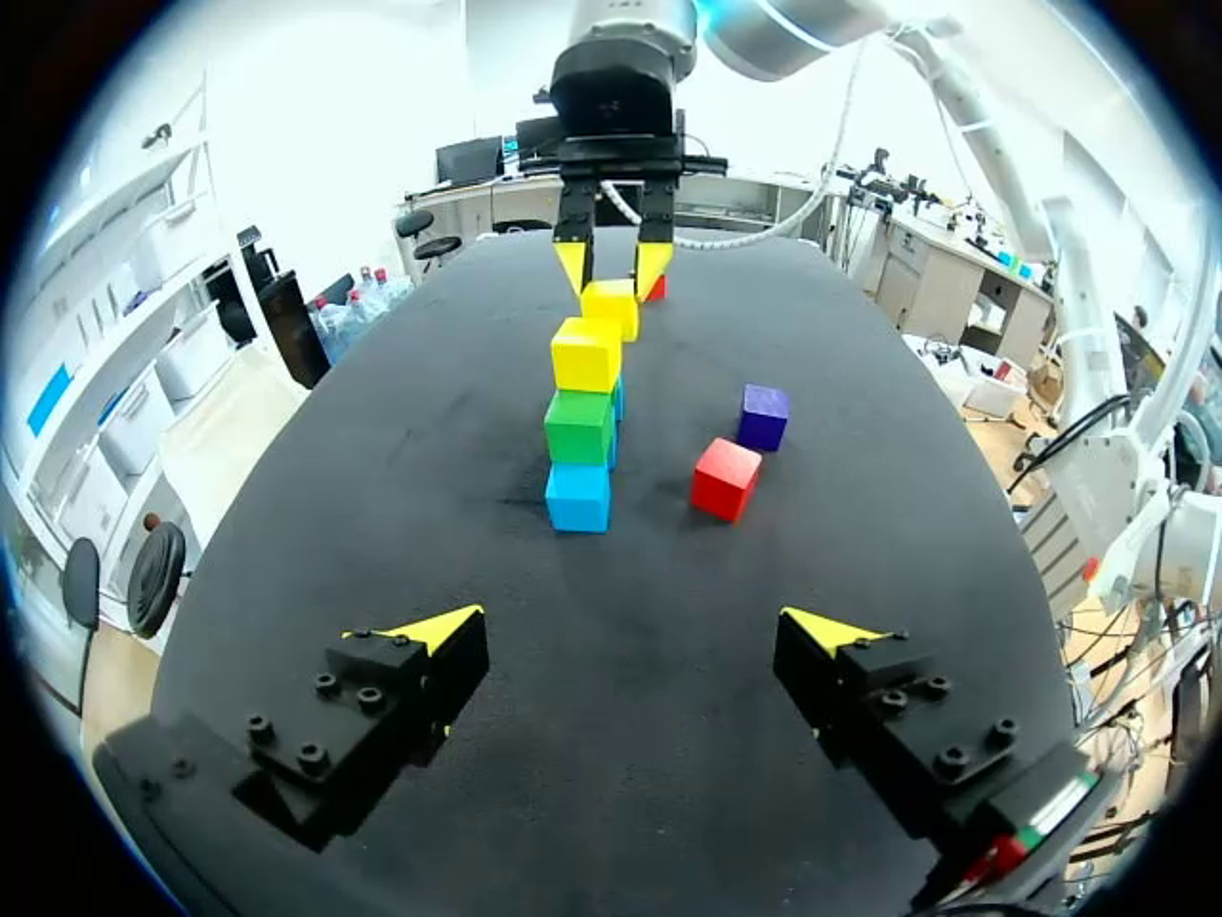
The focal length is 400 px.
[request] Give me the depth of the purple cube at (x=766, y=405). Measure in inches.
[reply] Looks like 9.9 inches.
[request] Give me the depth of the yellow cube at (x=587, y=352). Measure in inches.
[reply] Looks like 7.6 inches.
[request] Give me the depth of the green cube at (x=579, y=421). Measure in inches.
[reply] Looks like 7.8 inches.
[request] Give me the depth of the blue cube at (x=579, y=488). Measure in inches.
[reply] Looks like 8.1 inches.
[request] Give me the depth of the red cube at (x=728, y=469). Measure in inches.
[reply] Looks like 8.4 inches.
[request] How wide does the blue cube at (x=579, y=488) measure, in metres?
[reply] I'd estimate 0.032 metres.
